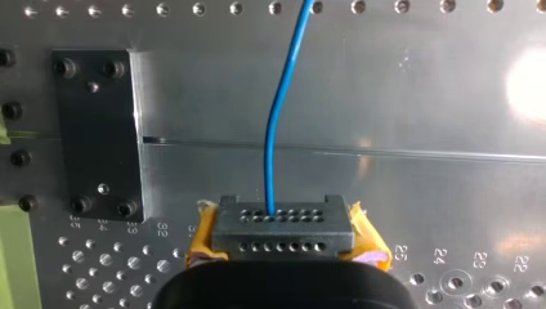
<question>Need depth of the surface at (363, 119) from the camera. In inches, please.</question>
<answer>Around 7.8 in.</answer>
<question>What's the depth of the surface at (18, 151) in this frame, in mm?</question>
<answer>Depth: 241 mm.</answer>
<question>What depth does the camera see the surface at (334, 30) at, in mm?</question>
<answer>Estimated at 190 mm.</answer>
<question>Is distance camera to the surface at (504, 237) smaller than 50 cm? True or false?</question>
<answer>True</answer>
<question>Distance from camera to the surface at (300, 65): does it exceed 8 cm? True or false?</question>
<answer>True</answer>
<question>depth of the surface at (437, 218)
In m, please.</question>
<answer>Around 0.204 m.</answer>
